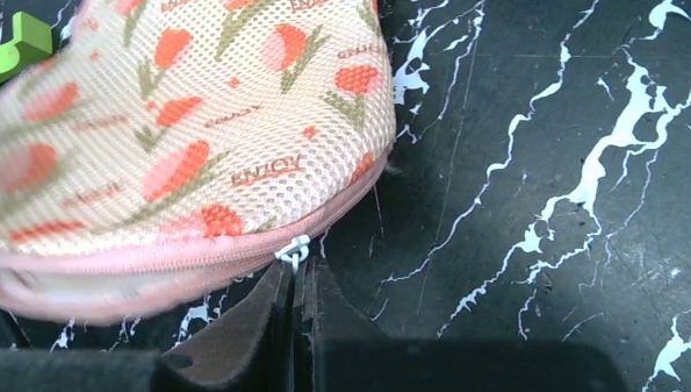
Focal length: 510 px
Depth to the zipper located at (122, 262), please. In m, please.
From the lens, the zipper located at (122, 262) is about 0.143 m away.
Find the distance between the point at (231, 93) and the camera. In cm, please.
The estimated depth of the point at (231, 93) from the camera is 21.2 cm.
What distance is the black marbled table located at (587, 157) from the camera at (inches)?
In camera coordinates, the black marbled table located at (587, 157) has a depth of 8.5 in.
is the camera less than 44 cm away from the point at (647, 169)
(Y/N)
Y
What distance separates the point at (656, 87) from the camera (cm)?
The distance between the lens and the point at (656, 87) is 21.1 cm.
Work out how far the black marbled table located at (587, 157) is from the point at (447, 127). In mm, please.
Measured point to point, the black marbled table located at (587, 157) and the point at (447, 127) are 61 mm apart.
